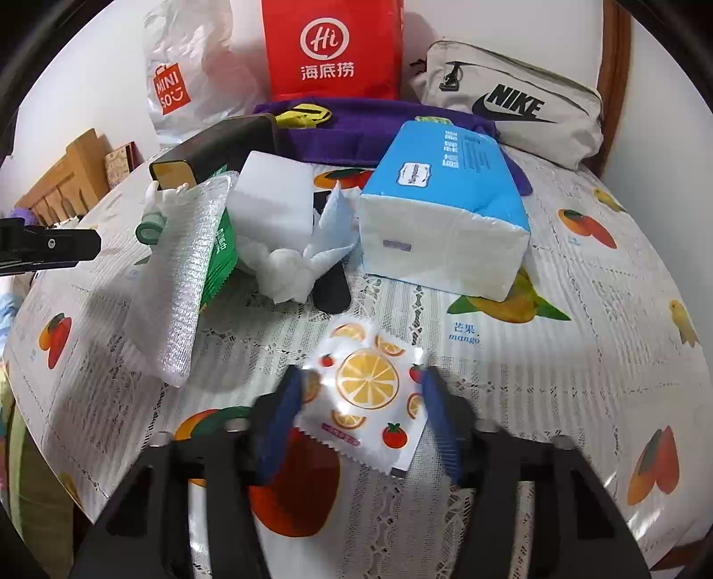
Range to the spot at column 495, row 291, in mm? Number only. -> 144
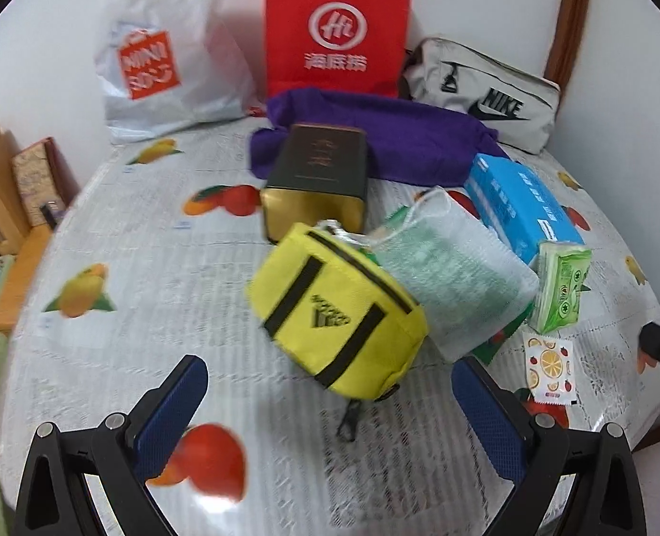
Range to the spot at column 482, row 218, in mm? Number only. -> 295
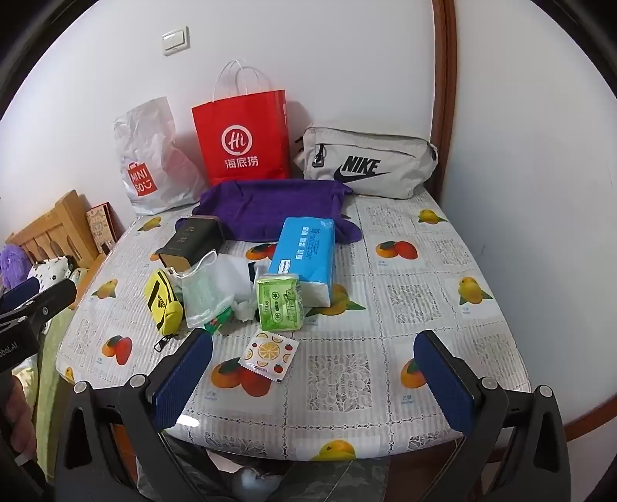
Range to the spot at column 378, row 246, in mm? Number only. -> 443
